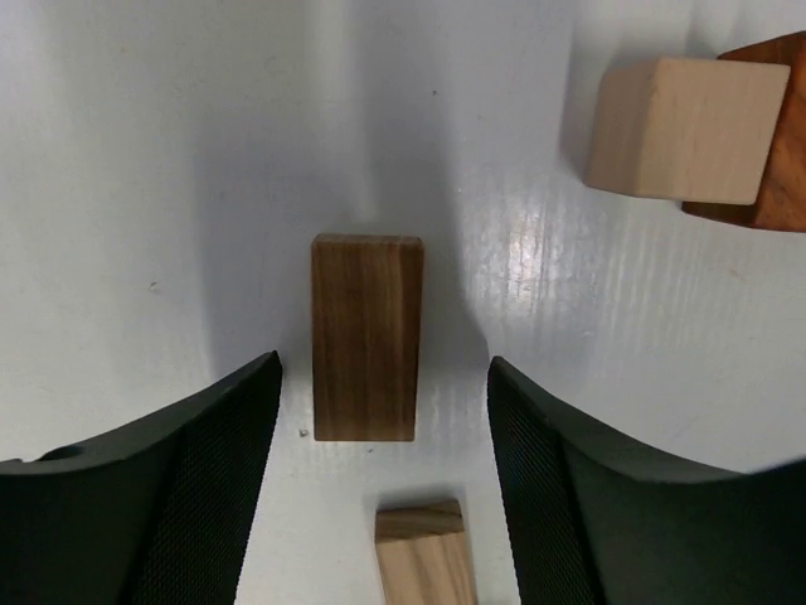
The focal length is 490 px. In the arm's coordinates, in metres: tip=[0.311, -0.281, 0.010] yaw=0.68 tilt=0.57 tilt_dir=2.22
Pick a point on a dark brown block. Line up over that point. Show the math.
Dark brown block: at (368, 335)
Where the gripper would land: (381, 364)
Error right in the image ≈ -0.003 m
Error up in the image ≈ 0.014 m
Image right, in the arm's axes = (cos(yaw), sin(yaw)) = (cos(0.68), sin(0.68)) = (0.778, 0.629)
Image up, in the arm's axes = (-sin(yaw), cos(yaw)) = (-0.629, 0.778)
Move = error right · image right + error up · image up = -0.003 · (0.778, 0.629) + 0.014 · (-0.629, 0.778) = (-0.011, 0.009) m
New position = tip + move = (0.311, -0.281) + (-0.011, 0.009) = (0.300, -0.272) m
Length of the move = √((-0.011)² + 0.009²) = 0.014 m
Lined up before the move (within 0.02 m)? 0.014 < 0.02, so yes
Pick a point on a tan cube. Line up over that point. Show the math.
Tan cube: at (684, 130)
Where the gripper would land: (381, 364)
Error right in the image ≈ 0.067 m
Error up in the image ≈ 0.067 m
Image right, in the arm's axes = (cos(yaw), sin(yaw)) = (cos(0.68), sin(0.68)) = (0.778, 0.629)
Image up, in the arm's axes = (-sin(yaw), cos(yaw)) = (-0.629, 0.778)
Move = error right · image right + error up · image up = 0.067 · (0.778, 0.629) + 0.067 · (-0.629, 0.778) = (0.010, 0.094) m
New position = tip + move = (0.311, -0.281) + (0.010, 0.094) = (0.321, -0.187) m
Length of the move = √(0.010² + 0.094²) = 0.095 m
Lined up before the move (within 0.02 m)? 0.095 ≥ 0.02, so no
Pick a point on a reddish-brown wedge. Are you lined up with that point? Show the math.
Reddish-brown wedge: at (775, 139)
Where the gripper would land: (381, 364)
Error right in the image ≈ 0.088 m
Error up in the image ≈ 0.065 m
Image right, in the arm's axes = (cos(yaw), sin(yaw)) = (cos(0.68), sin(0.68)) = (0.778, 0.629)
Image up, in the arm's axes = (-sin(yaw), cos(yaw)) = (-0.629, 0.778)
Move = error right · image right + error up · image up = 0.088 · (0.778, 0.629) + 0.065 · (-0.629, 0.778) = (0.028, 0.106) m
New position = tip + move = (0.311, -0.281) + (0.028, 0.106) = (0.339, -0.175) m
Length of the move = √(0.028² + 0.106²) = 0.110 m
Lined up (within 0.02 m)? 0.110 ≥ 0.02, so no
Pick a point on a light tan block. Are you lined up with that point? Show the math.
Light tan block: at (425, 556)
Where the gripper would land: (381, 364)
Error right in the image ≈ 0.014 m
Error up in the image ≈ -0.064 m
Image right, in the arm's axes = (cos(yaw), sin(yaw)) = (cos(0.68), sin(0.68)) = (0.778, 0.629)
Image up, in the arm's axes = (-sin(yaw), cos(yaw)) = (-0.629, 0.778)
Move = error right · image right + error up · image up = 0.014 · (0.778, 0.629) + (-0.064) · (-0.629, 0.778) = (0.051, -0.041) m
New position = tip + move = (0.311, -0.281) + (0.051, -0.041) = (0.362, -0.322) m
Length of the move = √(0.051² + (-0.041)²) = 0.065 m
Lined up (within 0.02 m)? 0.065 ≥ 0.02, so no
